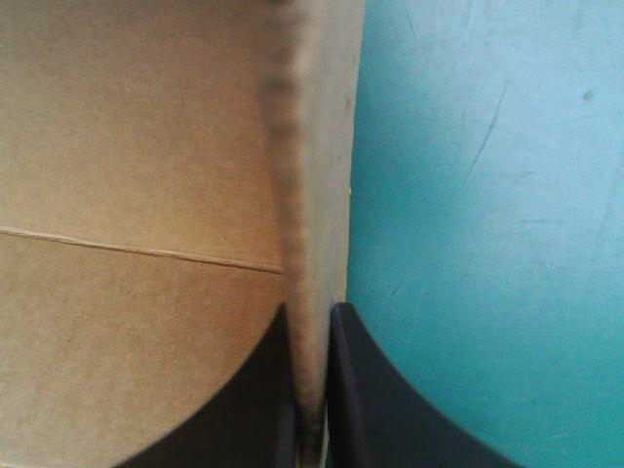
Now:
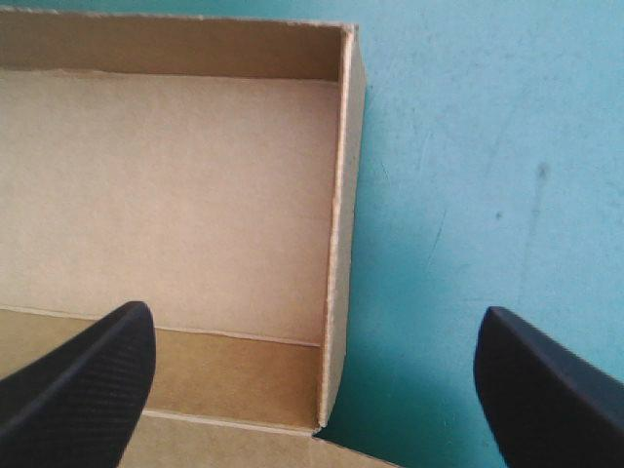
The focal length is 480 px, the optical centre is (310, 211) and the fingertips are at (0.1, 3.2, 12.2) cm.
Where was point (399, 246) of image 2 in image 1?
[429, 144]
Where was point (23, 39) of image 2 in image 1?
out of view
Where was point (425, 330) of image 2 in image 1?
[462, 261]
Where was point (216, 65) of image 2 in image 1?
out of view
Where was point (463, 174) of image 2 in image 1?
[538, 30]
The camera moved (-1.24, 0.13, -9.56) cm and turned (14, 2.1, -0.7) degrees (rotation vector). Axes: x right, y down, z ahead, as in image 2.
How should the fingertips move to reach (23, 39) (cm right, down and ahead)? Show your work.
Same point in image 1: out of view, so can't triangulate
Depth ≈ 27.6 cm
Right of the camera ≈ -16.3 cm
Down from the camera ≈ -9.8 cm
From the fingertips = (right, down, depth) - fingertips = (-16.3, -9.8, 27.6) - (0.1, 3.2, 12.2) = (-16.4, -13.0, 15.4) cm
Would the fingertips close on that exact spot? no
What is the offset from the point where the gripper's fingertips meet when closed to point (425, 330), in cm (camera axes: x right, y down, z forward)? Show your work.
Same point in image 1: (462, 261)
Lens distortion: small
Without the rotation = (462, 261) rotated by (-14, -2.1, 0.7) degrees = (450, 386)
Disparity in y = 386 - 330 = 56 px
Pixels from centre = 386 - 211 = 175 px
Depth = (focal length × move down - pixels from centre × move ahead) / disparity = (480 × 0.13 - 175 × (-9.56)) / 56 = (62.4 - (-1673)) / 56 = 1735.4 / 56 = 31.0 cm
Right of the camera = (x - centre x) × depth / focal length = (425 - 310) × 31.0 / 480 = 7.4 cm
Down from the camera = (y - centre y) × depth / focal length = (330 - 211) × 31.0 / 480 = 7.7 cm
From the fingertips = (right, down, depth) - fingertips = (7.4, 7.7, 31.0) - (0.1, 3.2, 12.2) = (7.3, 4.5, 18.8) cm
Would the fingertips close on that exact spot? no
